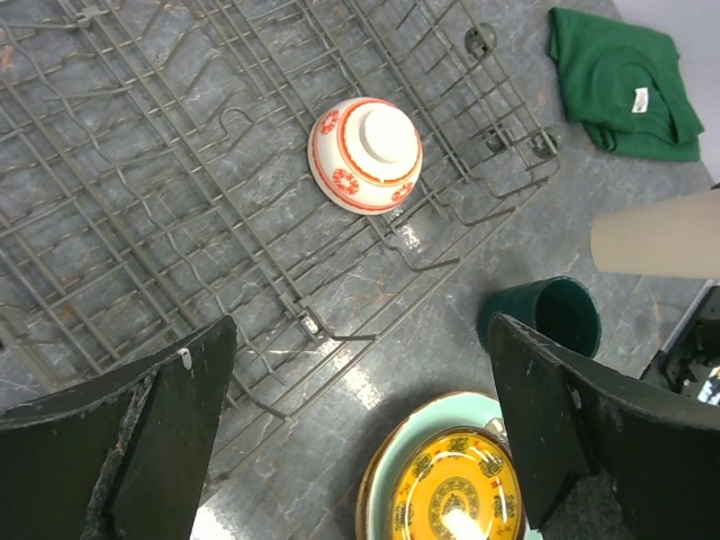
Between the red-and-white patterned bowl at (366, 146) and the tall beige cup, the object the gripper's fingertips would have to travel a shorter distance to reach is the red-and-white patterned bowl.
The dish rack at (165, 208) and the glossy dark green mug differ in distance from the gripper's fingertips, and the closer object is the dish rack.
